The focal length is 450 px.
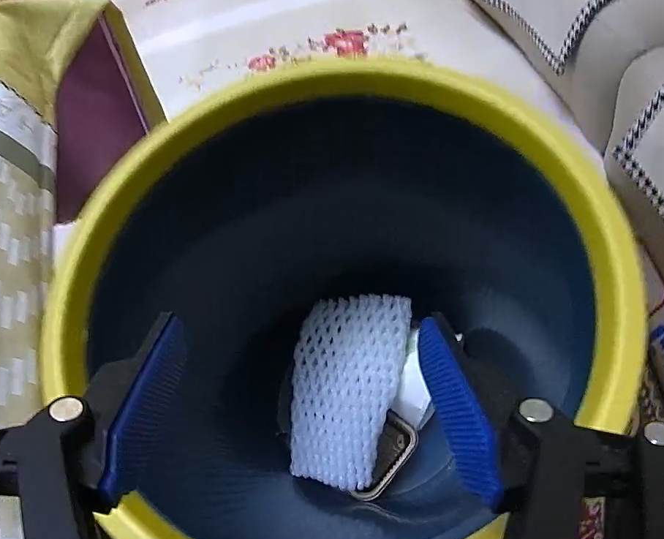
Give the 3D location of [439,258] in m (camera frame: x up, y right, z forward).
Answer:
(0.006, 0.063, 0.260)

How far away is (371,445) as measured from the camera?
11.45 inches

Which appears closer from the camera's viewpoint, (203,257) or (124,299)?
(124,299)

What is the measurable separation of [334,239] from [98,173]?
1.111ft

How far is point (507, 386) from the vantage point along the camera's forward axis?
0.292 ft

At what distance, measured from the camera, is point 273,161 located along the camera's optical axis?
0.742 feet

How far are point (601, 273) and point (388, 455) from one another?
226 mm

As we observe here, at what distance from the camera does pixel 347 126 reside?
21.7 cm

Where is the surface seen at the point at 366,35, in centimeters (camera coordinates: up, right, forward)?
(55.8, 9.1, 97.4)

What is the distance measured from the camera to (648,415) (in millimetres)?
632

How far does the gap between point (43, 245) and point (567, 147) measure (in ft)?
0.80

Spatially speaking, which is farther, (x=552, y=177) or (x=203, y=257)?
(x=203, y=257)

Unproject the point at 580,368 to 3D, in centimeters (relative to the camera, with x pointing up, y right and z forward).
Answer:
(-3.9, 9.2, 14.7)

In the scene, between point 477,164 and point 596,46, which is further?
point 596,46

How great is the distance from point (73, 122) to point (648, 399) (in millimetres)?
962

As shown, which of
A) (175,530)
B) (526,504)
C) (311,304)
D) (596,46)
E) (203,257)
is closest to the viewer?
(526,504)

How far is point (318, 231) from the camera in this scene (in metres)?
0.27

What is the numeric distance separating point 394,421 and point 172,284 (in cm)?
18.6

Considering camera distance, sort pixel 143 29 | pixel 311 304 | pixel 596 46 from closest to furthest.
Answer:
pixel 311 304 → pixel 596 46 → pixel 143 29

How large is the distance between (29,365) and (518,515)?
0.17 meters

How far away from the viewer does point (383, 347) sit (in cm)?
29.9

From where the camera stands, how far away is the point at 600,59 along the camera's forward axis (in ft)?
1.84

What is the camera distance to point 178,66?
1.05 meters
